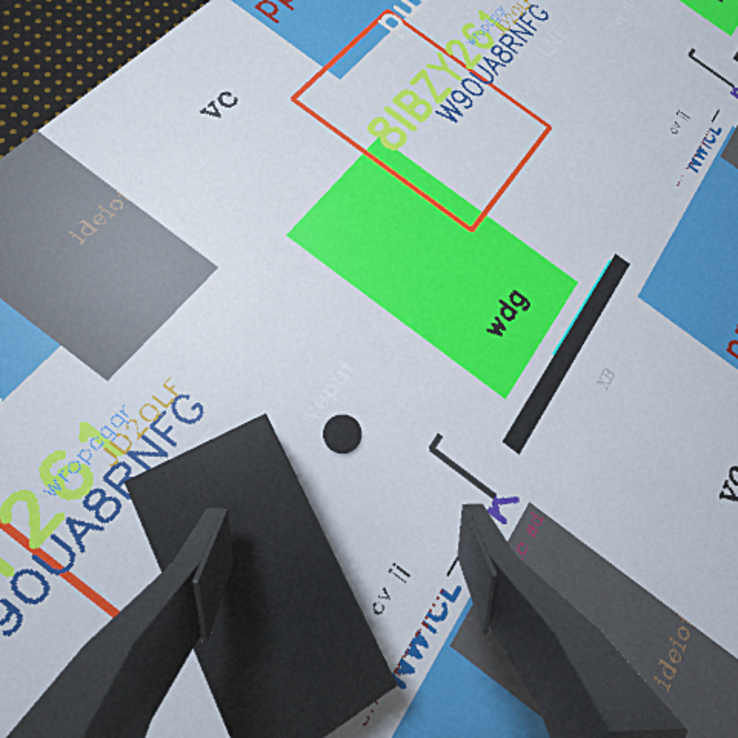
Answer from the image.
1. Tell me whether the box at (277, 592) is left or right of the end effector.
Left
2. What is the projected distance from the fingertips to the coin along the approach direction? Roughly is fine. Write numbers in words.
Sixty-seven millimetres
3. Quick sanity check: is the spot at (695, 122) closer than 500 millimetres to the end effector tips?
Yes
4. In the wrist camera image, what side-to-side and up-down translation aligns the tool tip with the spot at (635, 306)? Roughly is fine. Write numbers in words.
One hundred sixty-seven millimetres right and forty-eight millimetres up
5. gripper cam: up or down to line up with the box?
Down
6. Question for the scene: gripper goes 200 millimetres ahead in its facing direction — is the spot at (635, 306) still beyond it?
No
